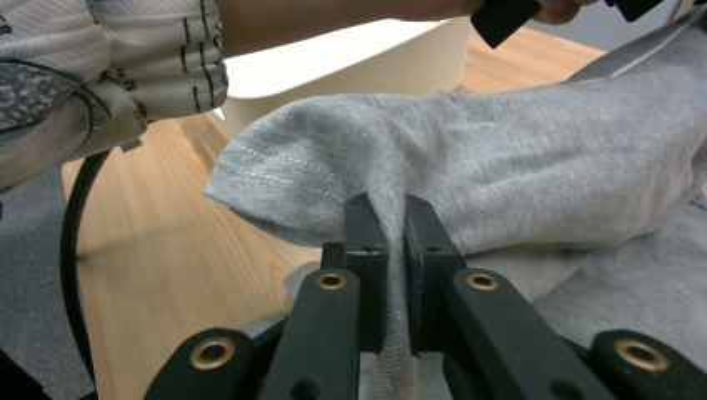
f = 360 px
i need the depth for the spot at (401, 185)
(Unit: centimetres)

9.8cm

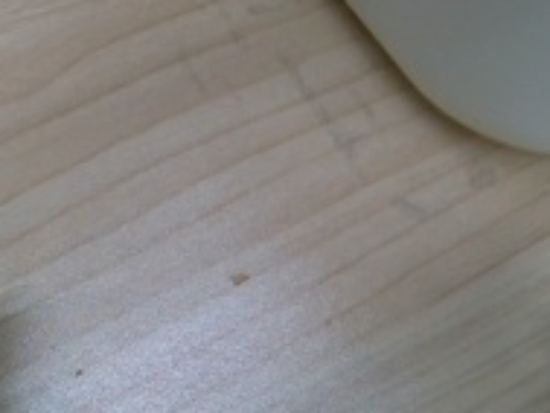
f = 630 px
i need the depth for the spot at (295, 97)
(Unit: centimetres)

12.8cm

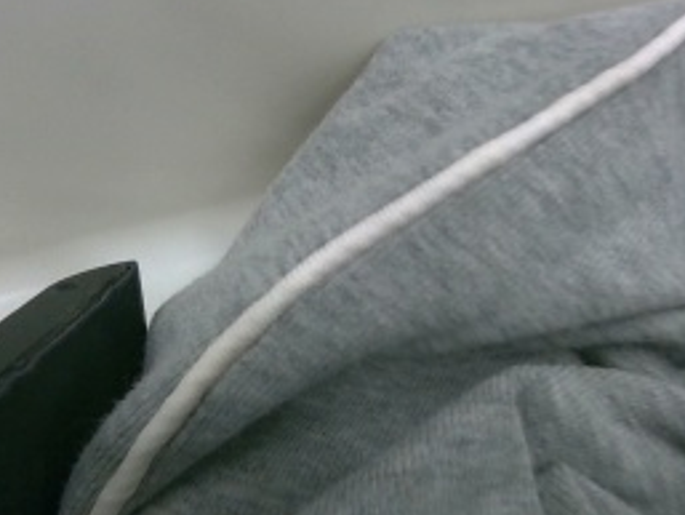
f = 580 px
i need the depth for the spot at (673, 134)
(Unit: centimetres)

8.2cm

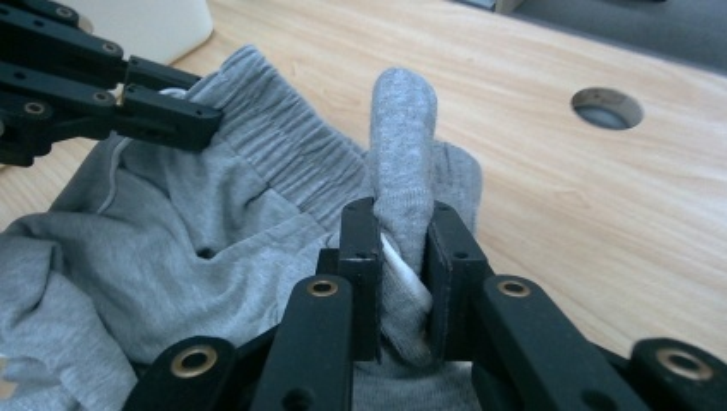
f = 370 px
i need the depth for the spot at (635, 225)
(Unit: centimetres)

22.0cm

